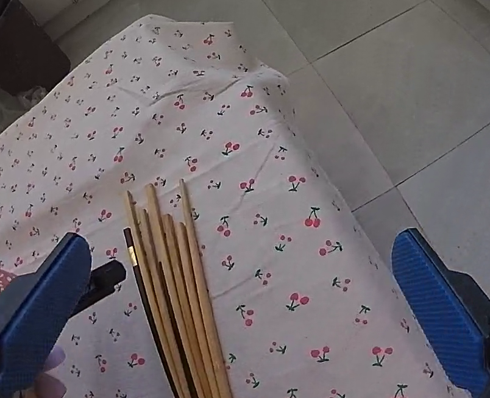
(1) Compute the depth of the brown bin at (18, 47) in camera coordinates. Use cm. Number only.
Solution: 80.9
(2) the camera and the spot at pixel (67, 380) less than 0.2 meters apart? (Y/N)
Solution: N
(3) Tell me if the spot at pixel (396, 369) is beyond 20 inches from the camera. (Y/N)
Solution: N
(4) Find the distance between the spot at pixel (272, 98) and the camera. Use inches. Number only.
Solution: 14.8
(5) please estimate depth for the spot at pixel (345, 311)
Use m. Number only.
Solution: 0.257
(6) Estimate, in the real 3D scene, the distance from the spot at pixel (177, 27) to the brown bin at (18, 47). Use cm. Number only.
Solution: 63.5
